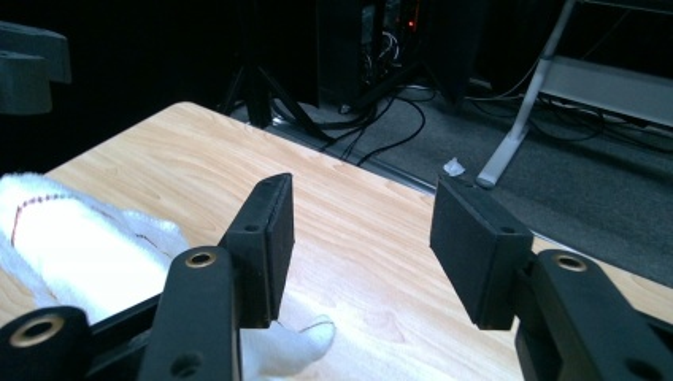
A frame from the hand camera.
Say the depth of the spot at pixel (561, 40). (in inches) By my estimate, the spot at pixel (561, 40) is 49.1 in from the camera.
What depth does the camera see the spot at pixel (330, 223) at? (in inches) The camera is separated from the spot at pixel (330, 223) by 15.3 in.
Can you tell how far the spot at pixel (476, 232) is from the camera? (in inches) The spot at pixel (476, 232) lies at roughly 3.0 in from the camera.
how far away is the spot at pixel (164, 191) from the camera in this shot
(in inches) The depth of the spot at pixel (164, 191) is 17.1 in.
